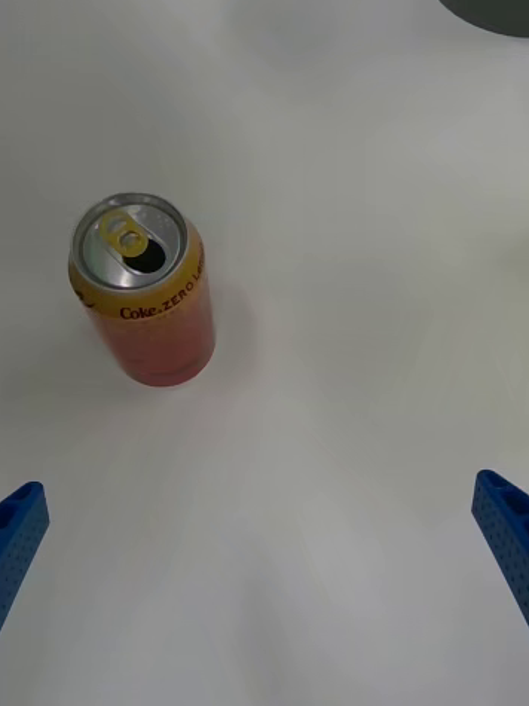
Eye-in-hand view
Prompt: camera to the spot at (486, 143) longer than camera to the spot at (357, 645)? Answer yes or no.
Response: yes

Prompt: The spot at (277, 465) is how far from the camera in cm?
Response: 35.2

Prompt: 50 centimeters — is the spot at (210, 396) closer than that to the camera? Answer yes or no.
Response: yes

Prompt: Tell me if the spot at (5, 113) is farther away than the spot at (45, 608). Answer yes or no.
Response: yes

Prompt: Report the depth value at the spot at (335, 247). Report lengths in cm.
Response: 41.3

